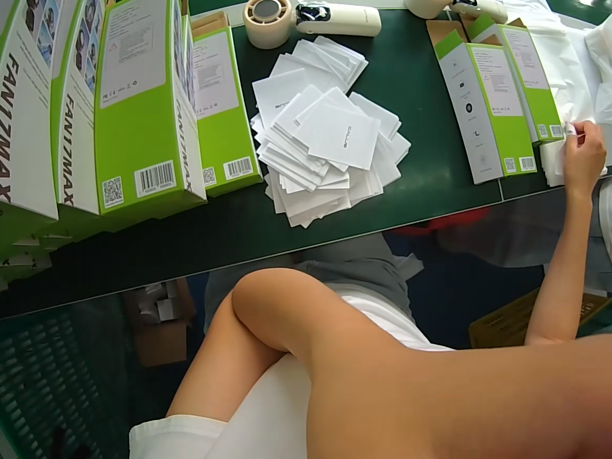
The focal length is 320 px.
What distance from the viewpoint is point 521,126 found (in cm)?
31.0

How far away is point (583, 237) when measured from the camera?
317 mm

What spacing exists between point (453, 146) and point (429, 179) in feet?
0.181

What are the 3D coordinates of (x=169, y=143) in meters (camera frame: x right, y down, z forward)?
(-0.083, -0.051, 0.176)

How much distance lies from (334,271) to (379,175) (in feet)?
0.692

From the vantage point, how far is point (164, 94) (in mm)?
177

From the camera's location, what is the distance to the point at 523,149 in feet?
1.016

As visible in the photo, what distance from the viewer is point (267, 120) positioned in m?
0.337

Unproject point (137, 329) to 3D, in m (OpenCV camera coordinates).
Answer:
(-0.580, 0.324, 0.947)

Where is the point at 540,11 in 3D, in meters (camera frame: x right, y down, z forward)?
(0.395, -0.402, 0.359)

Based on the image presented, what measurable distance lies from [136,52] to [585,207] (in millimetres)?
522

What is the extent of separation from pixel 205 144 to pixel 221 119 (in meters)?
0.029

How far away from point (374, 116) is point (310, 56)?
0.104m

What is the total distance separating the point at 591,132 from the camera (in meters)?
0.301

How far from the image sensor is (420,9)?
34.3 centimetres

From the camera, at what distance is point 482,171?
337 mm

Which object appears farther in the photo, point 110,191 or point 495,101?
point 495,101

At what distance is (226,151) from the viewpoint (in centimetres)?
29.6

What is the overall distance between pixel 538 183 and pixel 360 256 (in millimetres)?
304
